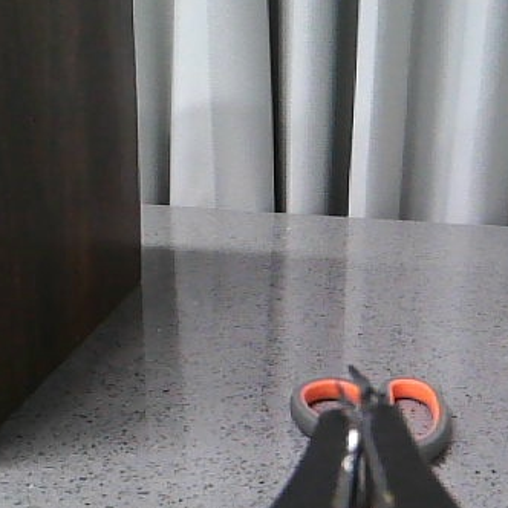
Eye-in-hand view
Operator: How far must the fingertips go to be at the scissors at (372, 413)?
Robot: 0.4 inches.
